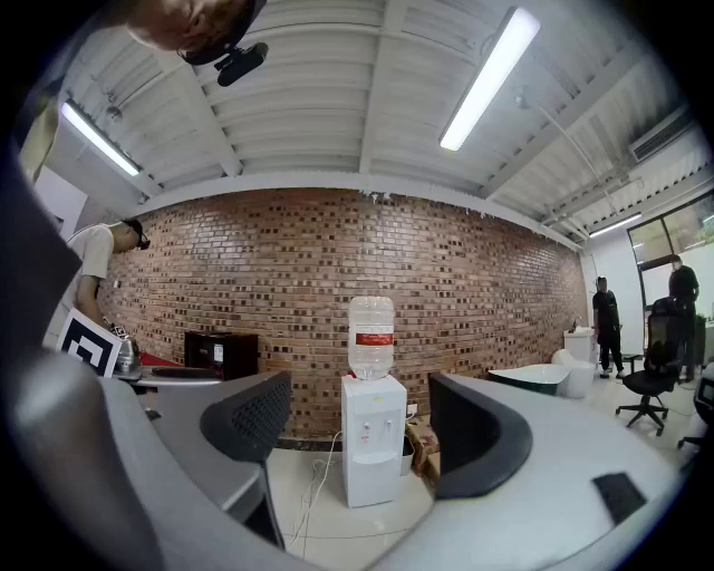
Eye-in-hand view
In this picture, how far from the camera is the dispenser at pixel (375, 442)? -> 67.0 centimetres
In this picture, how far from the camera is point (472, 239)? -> 163.7 centimetres
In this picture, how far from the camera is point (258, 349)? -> 121.9 centimetres
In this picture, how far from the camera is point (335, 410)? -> 120.7 centimetres
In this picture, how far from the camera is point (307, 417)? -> 116.9 centimetres
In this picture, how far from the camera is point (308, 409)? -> 118.3 centimetres
